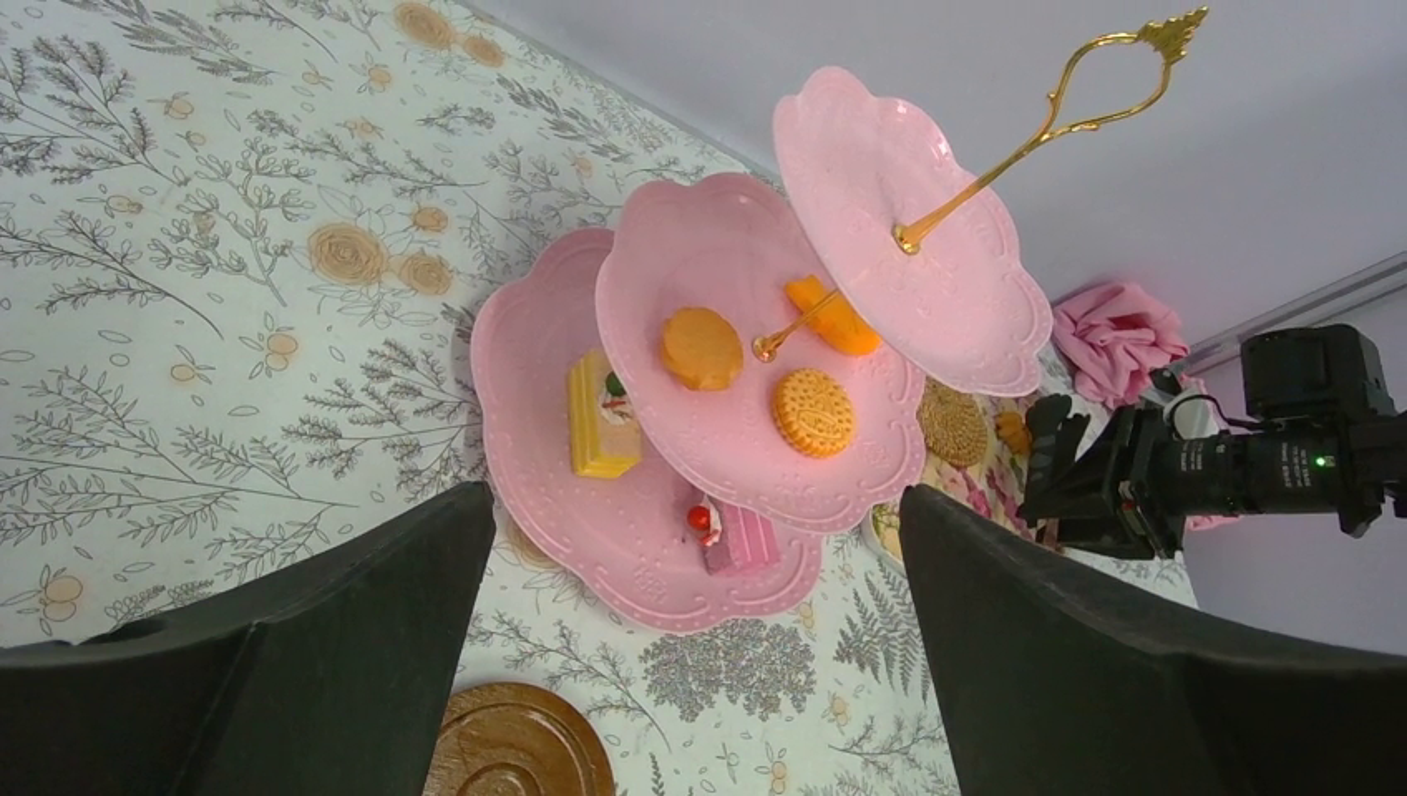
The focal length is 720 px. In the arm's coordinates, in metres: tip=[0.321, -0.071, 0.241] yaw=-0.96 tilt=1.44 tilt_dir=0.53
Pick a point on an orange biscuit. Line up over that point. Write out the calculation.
Orange biscuit: at (701, 349)
Going straight down, the gripper lands at: (420, 674)
Offset right in the image ≈ 0.071 m
Offset up in the image ≈ 0.132 m
Image right, in the arm's axes = (cos(yaw), sin(yaw)) = (cos(-0.96), sin(-0.96)) = (0.574, -0.819)
Image up, in the arm's axes = (-sin(yaw), cos(yaw)) = (0.819, 0.574)
Move = offset right × image right + offset up × image up = 0.071 × (0.574, -0.819) + 0.132 × (0.819, 0.574) = (0.149, 0.018) m
Goal = tip + move = (0.321, -0.071) + (0.149, 0.018) = (0.470, -0.053) m
Length of the move = √(0.149² + 0.018²) = 0.150 m
Lined up before moving (within 0.02 m)? 0.150 ≥ 0.02, so no
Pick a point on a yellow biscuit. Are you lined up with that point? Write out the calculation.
Yellow biscuit: at (813, 410)
Going straight down, the gripper lands at: (420, 674)
Offset right in the image ≈ 0.138 m
Offset up in the image ≈ 0.123 m
Image right, in the arm's axes = (cos(yaw), sin(yaw)) = (cos(-0.96), sin(-0.96)) = (0.574, -0.819)
Image up, in the arm's axes = (-sin(yaw), cos(yaw)) = (0.819, 0.574)
Move = offset right × image right + offset up × image up = 0.138 × (0.574, -0.819) + 0.123 × (0.819, 0.574) = (0.180, -0.042) m
Goal = tip + move = (0.321, -0.071) + (0.180, -0.042) = (0.501, -0.113) m
Length of the move = √(0.180² + (-0.042)²) = 0.185 m
Lined up (within 0.02 m)? 0.185 ≥ 0.02, so no
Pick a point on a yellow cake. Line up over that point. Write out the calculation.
Yellow cake: at (608, 443)
Going straight down, the gripper lands at: (420, 674)
Offset right in the image ≈ 0.065 m
Offset up in the image ≈ 0.118 m
Image right, in the arm's axes = (cos(yaw), sin(yaw)) = (cos(-0.96), sin(-0.96)) = (0.574, -0.819)
Image up, in the arm's axes = (-sin(yaw), cos(yaw)) = (0.819, 0.574)
Move = offset right × image right + offset up × image up = 0.065 × (0.574, -0.819) + 0.118 × (0.819, 0.574) = (0.134, 0.014) m
Goal = tip + move = (0.321, -0.071) + (0.134, 0.014) = (0.455, -0.057) m
Length of the move = √(0.134² + 0.014²) = 0.135 m
Lined up before moving (within 0.02 m)? 0.135 ≥ 0.02, so no
